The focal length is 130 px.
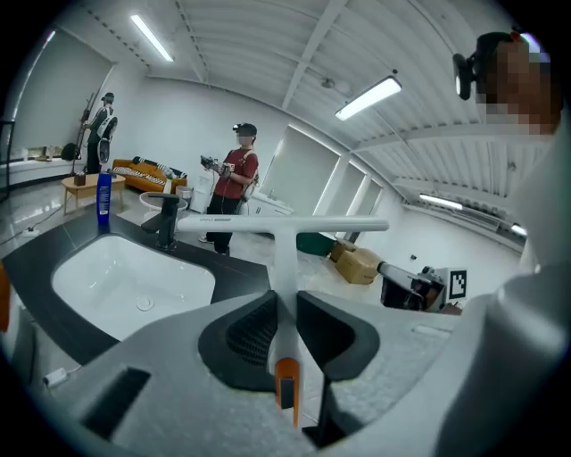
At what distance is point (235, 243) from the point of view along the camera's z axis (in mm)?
2142

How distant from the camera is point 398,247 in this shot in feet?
13.347

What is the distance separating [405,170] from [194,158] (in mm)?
5228

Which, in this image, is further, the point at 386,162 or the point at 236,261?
the point at 386,162

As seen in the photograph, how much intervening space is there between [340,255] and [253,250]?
6.838ft

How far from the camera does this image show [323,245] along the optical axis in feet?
10.288

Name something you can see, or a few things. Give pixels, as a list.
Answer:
- white squeegee [285, 228]

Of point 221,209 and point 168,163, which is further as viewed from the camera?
point 168,163

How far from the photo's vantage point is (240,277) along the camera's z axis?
0.453 m

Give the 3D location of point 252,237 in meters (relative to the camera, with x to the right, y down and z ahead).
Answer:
(-0.645, 0.244, 2.608)

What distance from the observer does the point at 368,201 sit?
12.920 ft

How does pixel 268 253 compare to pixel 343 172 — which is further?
pixel 343 172

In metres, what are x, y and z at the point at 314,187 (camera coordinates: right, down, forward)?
(0.753, -0.985, 3.414)

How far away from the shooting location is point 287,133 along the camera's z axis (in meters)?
2.847

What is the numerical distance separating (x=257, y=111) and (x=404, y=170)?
3936 millimetres

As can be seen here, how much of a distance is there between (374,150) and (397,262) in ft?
12.715

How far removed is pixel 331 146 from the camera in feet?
10.266

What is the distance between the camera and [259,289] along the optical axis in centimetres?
43.4
